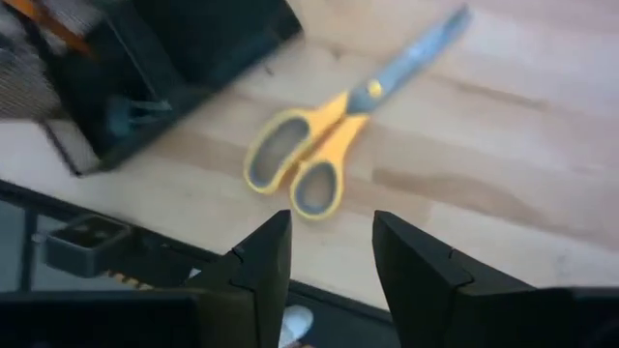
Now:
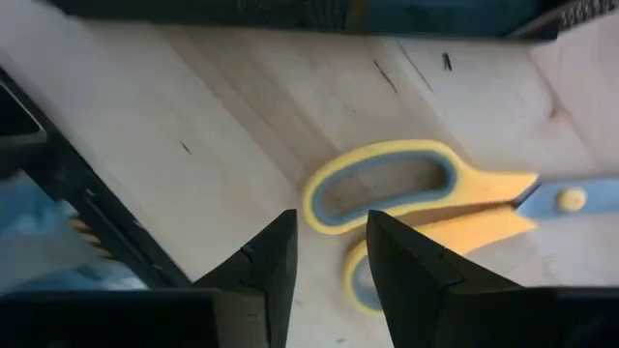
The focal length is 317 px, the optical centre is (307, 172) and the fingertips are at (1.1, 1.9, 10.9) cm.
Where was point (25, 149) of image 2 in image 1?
[116, 243]
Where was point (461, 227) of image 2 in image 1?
[329, 144]
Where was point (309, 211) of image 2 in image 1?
[253, 185]
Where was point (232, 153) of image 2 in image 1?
[208, 183]
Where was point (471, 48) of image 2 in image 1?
[277, 57]
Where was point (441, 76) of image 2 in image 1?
[271, 80]
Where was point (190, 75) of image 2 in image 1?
[172, 162]
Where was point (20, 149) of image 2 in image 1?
[113, 245]
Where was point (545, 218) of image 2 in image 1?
[370, 109]
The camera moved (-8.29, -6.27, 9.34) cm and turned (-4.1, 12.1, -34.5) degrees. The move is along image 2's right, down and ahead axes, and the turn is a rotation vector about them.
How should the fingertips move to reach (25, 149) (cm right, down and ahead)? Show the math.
Same point in image 1: (116, 243)
Lens distortion: small
With the camera's turn undone = (116, 243) rotated by (4.1, -12.1, 34.5) degrees = (12, 68)
Shift in y = 68 - 149 = -81 px
Pixels from centre = 68 - 172 = -104 px
Depth = (focal length × move down - pixels from centre × move ahead) / shift = (317 × (-6.27) - (-104) × 9.34) / (-81) = (-1987.59 - (-971.36)) / (-81) = -1016.23 / (-81) = 12.5 cm
Right of the camera ≈ -11.3 cm
Down from the camera ≈ -0.9 cm
Offset = (right, down, depth) - fingertips = (-11.3, -0.9, 12.5) - (1.1, 1.9, 10.9) = (-12.4, -2.8, 1.6) cm
Between the fingers? no
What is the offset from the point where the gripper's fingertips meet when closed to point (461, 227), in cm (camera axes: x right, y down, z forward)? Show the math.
Same point in image 1: (329, 144)
Lens distortion: small
With the camera's turn undone = (329, 144) rotated by (4.1, -12.1, 34.5) degrees = (285, 120)
Shift in x = 285 - 461 = -176 px
Pixels from centre = 285 - 307 = -22 px
Depth = (focal length × move right - pixels from centre × move ahead) / shift = (317 × (-8.29) - (-22) × 9.34) / (-176) = (-2627.93 - (-205.48)) / (-176) = -2422.45 / (-176) = 13.8 cm
Right of the camera = (x - centre x) × depth / focal length = (461 - 307) × 13.8 / 317 = 6.7 cm
Down from the camera = (y - centre y) × depth / focal length = (227 - 172) × 13.8 / 317 = 2.4 cm
Offset = (right, down, depth) - fingertips = (6.7, 2.4, 13.8) - (1.1, 1.9, 10.9) = (5.6, 0.5, 2.9) cm
Between the fingers? no
